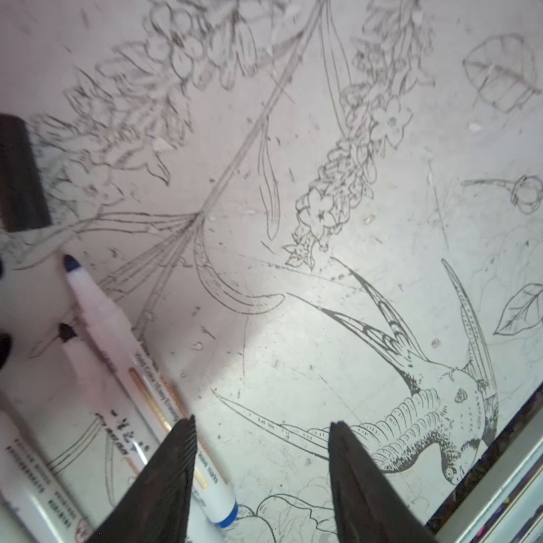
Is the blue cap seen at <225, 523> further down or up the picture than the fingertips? Down.
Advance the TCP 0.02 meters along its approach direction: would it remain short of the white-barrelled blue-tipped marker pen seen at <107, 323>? Yep.
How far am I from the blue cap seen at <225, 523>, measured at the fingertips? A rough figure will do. 0.07 meters.
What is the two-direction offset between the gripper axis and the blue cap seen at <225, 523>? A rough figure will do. 0.01 meters to the left; 0.07 meters down.
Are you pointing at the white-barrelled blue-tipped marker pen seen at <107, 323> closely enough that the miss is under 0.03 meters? Nope.
